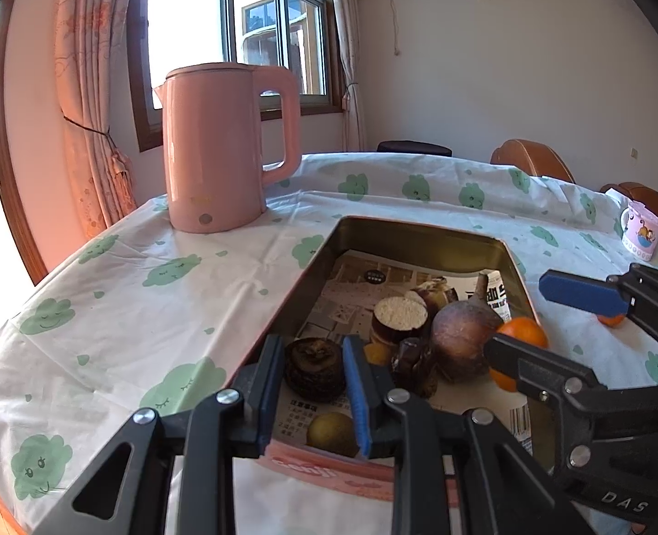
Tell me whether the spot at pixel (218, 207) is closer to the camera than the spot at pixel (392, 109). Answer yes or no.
Yes
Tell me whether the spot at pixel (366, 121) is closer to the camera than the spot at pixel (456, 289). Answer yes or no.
No
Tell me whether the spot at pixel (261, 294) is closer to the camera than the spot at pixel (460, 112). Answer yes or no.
Yes
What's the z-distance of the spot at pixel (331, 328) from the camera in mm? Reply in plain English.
Its depth is about 192 mm.
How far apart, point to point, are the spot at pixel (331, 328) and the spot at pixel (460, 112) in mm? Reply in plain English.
Approximately 2535 mm.
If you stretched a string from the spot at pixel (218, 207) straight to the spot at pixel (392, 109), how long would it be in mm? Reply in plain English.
I get 2415 mm.
